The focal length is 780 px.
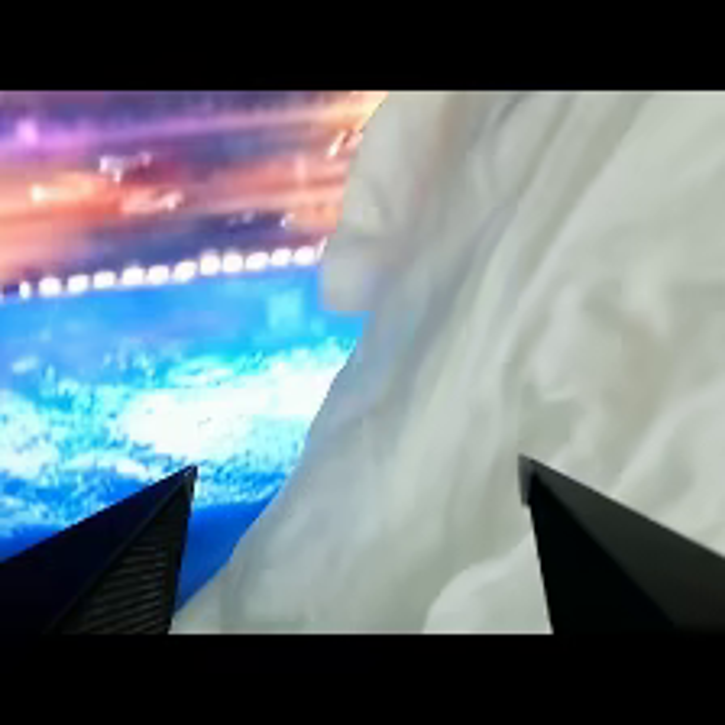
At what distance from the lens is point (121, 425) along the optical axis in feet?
0.997

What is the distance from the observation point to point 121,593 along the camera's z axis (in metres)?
0.108

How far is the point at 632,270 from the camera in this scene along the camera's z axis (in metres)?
0.309

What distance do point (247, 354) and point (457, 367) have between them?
0.083 meters

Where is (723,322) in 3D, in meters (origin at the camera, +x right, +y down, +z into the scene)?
(0.158, -0.022, 0.318)

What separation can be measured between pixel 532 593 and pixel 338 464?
96 mm

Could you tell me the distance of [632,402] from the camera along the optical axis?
0.323 meters

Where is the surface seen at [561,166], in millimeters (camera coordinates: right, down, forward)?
(85, -79, 295)

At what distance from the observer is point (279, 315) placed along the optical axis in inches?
11.87

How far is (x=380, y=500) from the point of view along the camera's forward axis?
30.9 cm

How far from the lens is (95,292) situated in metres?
0.287

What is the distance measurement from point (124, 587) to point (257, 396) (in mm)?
202

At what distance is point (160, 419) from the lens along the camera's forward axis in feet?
1.004

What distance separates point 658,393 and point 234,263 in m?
0.182

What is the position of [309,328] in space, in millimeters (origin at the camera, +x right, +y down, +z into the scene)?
(-11, -18, 305)

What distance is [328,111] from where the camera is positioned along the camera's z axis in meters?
0.282

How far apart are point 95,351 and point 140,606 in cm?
19.5

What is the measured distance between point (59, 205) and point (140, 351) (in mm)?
60
